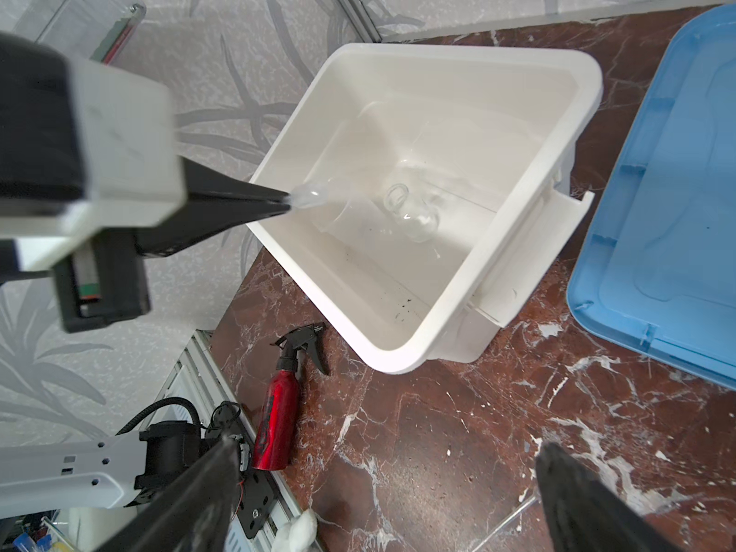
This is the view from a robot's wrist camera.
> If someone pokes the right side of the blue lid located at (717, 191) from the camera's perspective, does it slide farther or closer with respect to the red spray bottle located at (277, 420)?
closer
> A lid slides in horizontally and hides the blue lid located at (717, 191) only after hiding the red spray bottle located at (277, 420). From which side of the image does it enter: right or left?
left
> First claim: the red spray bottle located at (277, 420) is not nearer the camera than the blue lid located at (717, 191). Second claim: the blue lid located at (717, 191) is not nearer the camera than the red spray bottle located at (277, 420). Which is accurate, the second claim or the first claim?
the first claim
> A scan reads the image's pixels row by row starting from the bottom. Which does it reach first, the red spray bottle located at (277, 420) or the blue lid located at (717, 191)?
the red spray bottle
